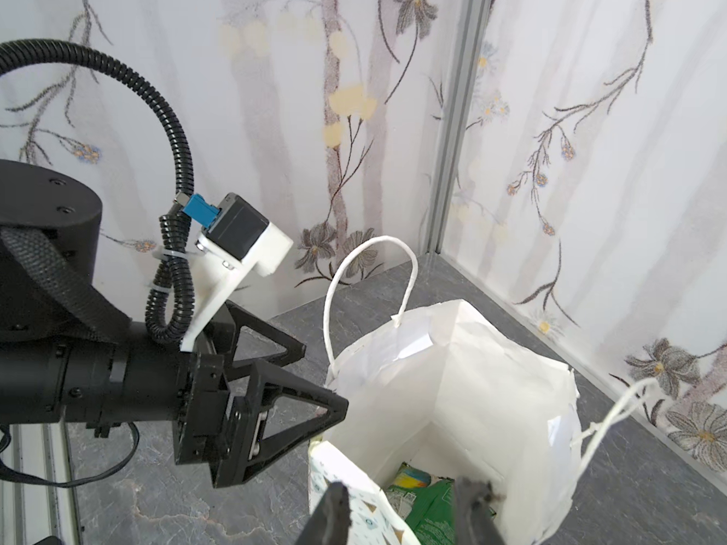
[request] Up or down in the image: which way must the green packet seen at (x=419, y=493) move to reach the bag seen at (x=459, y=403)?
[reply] up
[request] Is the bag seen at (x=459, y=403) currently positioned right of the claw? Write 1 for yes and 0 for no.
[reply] 1
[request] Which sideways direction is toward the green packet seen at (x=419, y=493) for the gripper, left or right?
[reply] right
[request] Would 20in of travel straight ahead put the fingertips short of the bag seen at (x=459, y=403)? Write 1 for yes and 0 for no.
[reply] 0
